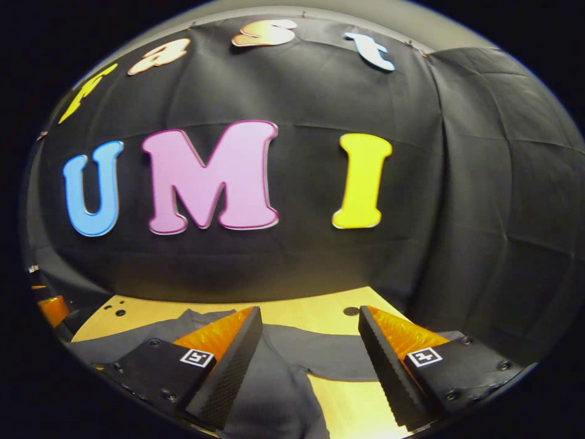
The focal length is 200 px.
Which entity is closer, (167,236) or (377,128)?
(167,236)

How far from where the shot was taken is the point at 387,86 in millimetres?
476

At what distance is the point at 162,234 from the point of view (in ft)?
1.440

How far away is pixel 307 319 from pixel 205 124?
67.4 cm

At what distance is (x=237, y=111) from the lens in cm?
40.3

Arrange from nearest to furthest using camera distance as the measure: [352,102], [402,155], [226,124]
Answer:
[226,124]
[352,102]
[402,155]

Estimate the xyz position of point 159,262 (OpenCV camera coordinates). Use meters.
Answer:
(-0.396, 0.138, 0.471)

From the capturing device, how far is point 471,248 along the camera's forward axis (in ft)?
1.552

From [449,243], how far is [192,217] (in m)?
0.844

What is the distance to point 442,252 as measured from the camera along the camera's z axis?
0.578 m

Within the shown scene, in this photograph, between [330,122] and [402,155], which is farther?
[402,155]

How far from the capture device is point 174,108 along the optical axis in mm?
357

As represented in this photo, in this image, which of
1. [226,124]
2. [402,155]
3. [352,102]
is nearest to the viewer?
[226,124]

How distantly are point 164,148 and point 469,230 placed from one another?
97.7 cm

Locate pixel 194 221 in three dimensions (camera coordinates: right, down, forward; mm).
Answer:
(-244, 4, 448)

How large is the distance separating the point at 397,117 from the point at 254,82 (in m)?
0.469

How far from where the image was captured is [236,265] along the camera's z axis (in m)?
0.530

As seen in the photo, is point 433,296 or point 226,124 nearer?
point 226,124

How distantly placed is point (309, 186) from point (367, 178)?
0.580 feet

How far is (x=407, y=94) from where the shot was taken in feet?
1.638

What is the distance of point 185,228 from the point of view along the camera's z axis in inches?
17.78

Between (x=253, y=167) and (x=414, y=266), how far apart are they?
2.305ft

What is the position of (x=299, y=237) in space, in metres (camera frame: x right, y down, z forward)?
(0.020, 0.056, 0.538)
